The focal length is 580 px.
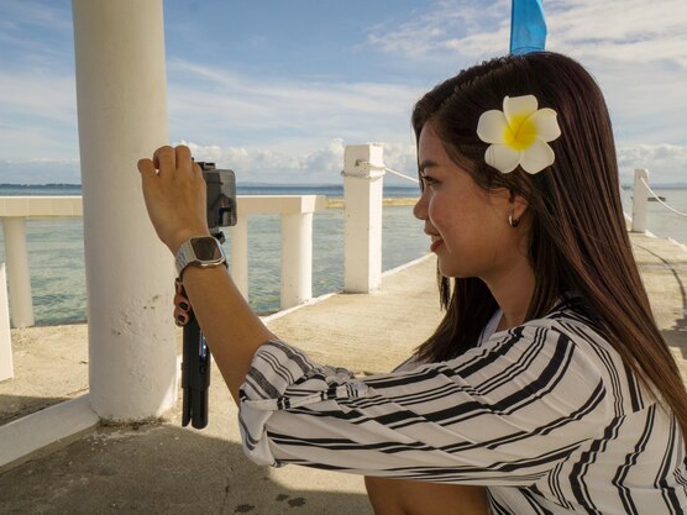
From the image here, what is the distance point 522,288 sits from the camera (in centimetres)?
122

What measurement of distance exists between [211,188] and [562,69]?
2.82ft

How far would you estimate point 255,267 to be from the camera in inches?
409

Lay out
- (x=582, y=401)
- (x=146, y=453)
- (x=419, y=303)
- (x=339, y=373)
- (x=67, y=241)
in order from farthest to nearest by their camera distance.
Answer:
(x=67, y=241) → (x=419, y=303) → (x=146, y=453) → (x=339, y=373) → (x=582, y=401)

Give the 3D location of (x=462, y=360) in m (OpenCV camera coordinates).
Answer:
(0.19, 0.16, 0.93)

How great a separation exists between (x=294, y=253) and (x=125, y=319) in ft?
9.30

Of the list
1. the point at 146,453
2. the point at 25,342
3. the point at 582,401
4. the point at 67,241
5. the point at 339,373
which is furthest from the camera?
the point at 67,241

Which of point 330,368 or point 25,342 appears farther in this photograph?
point 25,342

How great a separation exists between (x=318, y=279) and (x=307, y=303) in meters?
3.58

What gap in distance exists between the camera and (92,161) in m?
2.56

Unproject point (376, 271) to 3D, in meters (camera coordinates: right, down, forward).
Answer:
(0.34, 0.14, 6.03)

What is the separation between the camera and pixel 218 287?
3.43 ft

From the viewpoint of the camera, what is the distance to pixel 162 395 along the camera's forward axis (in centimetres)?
283

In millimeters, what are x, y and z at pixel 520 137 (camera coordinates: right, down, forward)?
(293, -198, 952)

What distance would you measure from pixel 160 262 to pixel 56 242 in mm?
12152

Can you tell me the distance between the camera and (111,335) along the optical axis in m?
2.69

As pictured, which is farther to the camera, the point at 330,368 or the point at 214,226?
the point at 214,226

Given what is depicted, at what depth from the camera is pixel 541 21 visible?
3796 millimetres

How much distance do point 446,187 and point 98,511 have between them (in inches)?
70.6

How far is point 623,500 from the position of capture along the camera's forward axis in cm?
102

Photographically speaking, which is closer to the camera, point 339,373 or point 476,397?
point 476,397

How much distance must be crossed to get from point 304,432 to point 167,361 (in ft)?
6.89

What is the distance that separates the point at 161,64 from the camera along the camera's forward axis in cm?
262
